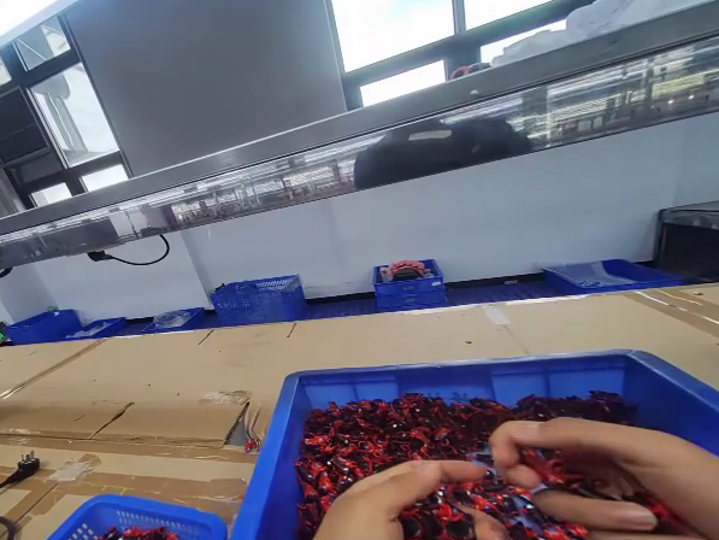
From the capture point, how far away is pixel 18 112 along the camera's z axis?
7.898ft

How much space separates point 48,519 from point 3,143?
3.937 metres

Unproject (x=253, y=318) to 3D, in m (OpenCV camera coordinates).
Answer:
(-0.774, 0.471, 2.708)

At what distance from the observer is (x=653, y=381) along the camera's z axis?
526 mm

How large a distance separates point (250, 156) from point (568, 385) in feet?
1.783

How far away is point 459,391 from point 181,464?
443mm

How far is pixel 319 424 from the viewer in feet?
1.668

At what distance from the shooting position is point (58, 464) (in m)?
0.475

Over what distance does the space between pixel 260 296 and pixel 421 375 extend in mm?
2342

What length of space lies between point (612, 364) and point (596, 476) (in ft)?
1.168

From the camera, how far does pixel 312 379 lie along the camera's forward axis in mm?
561

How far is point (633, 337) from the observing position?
89.2 cm

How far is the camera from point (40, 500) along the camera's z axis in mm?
390

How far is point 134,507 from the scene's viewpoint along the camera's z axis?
324mm

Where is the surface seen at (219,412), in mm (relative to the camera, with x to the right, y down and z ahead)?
(-254, 357, 634)

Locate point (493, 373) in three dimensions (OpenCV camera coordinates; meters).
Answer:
(0.167, 0.184, 0.561)

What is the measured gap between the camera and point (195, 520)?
311mm
